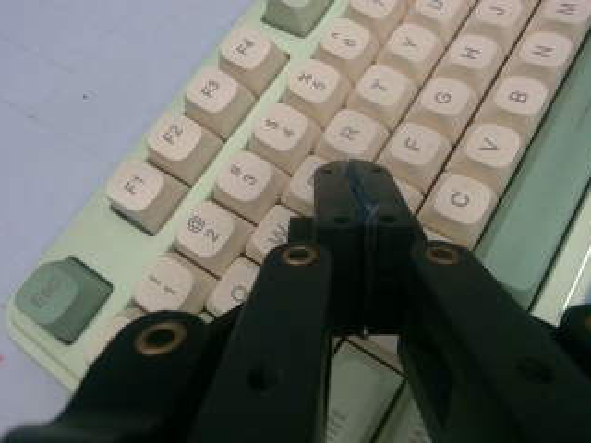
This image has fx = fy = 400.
Toward which side of the frame must the green Esc key be moved to get to the long green spacebar? Say left or right.
right
Hey, the place where the keyboard near x=497, y=96 is: how would the long green spacebar near x=540, y=202 have to move to get there, in the camera's left/right, up/down and forward/back?
left: 0.006 m, then up: 0.032 m, then forward: 0.012 m
The green Esc key stays where it is. Does the keyboard near x=497, y=96 need to move up or down in the image to get there?
down
Hey, can you tell me if the green Esc key is narrower than 0.03 m? Answer yes or no.
yes
